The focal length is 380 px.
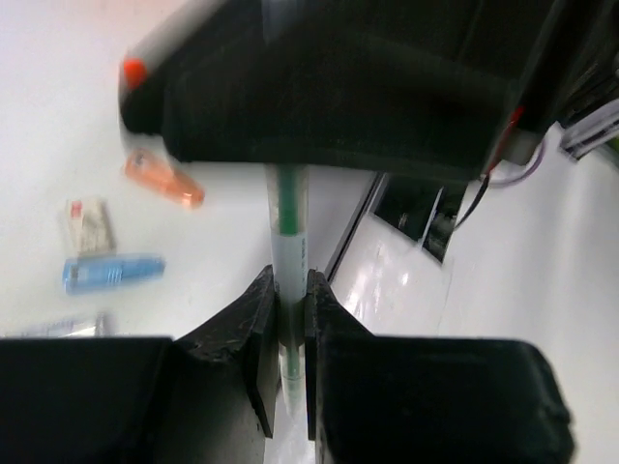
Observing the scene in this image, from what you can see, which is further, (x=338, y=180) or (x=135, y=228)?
(x=338, y=180)

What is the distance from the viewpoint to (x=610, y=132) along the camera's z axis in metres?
0.630

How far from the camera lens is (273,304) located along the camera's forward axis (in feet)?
0.357

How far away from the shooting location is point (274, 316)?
9.6cm

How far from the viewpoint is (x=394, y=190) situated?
0.509 meters

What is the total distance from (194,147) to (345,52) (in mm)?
35

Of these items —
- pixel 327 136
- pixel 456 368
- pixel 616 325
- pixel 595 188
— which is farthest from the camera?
pixel 595 188

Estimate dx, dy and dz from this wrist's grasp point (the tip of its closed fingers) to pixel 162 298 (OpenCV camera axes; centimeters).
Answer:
(-13.8, 4.5, 22.1)

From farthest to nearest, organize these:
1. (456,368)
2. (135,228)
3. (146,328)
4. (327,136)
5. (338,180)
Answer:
1. (338,180)
2. (135,228)
3. (146,328)
4. (327,136)
5. (456,368)

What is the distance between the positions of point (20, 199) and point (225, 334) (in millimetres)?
381

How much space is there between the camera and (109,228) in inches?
14.79

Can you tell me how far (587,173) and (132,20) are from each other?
0.780 m

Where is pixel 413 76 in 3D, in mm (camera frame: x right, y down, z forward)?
(23, -35, 84)

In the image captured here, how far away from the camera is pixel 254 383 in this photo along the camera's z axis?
68mm

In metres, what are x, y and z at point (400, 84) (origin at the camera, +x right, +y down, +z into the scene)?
(0.020, -0.033, 0.084)

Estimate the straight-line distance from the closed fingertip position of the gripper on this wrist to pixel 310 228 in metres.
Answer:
0.306

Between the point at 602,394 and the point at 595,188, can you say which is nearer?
the point at 602,394

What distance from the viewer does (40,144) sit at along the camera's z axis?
1.251 ft

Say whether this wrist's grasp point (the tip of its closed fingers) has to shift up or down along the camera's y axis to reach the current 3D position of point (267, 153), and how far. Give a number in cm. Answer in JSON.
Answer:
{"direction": "up", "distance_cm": 3.3}

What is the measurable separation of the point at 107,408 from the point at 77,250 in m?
0.372

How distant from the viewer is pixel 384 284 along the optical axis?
456mm

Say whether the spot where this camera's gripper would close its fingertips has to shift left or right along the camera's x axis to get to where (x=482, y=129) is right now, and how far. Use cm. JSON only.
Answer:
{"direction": "right", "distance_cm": 5.1}

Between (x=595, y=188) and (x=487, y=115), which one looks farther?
(x=595, y=188)

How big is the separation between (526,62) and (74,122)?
0.441 metres

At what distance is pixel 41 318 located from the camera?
330 millimetres

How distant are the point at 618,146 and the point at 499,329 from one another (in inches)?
21.16

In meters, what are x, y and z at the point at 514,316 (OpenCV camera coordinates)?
(0.278, 0.111, 0.513)
